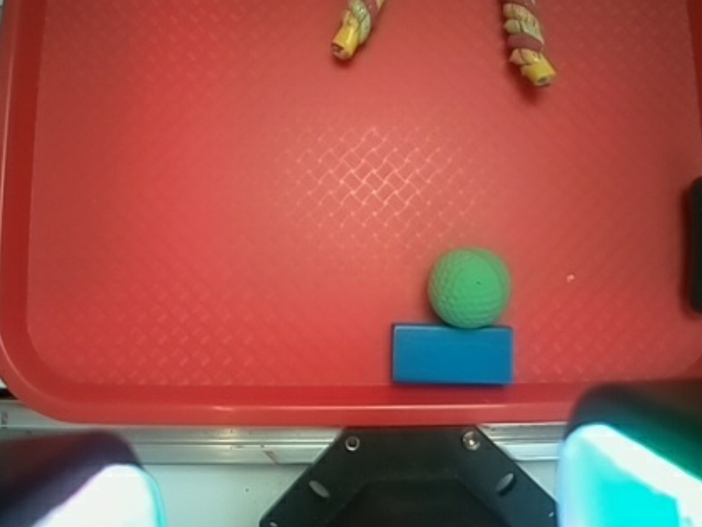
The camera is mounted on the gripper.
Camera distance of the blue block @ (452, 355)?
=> Looks like 28 centimeters.
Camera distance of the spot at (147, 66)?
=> Looks like 31 centimeters.
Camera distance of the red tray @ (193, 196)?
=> Looks like 30 centimeters.
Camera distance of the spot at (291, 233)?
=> Looks like 30 centimeters.
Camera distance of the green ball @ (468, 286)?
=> Looks like 28 centimeters.
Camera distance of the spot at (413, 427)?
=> Looks like 28 centimeters.
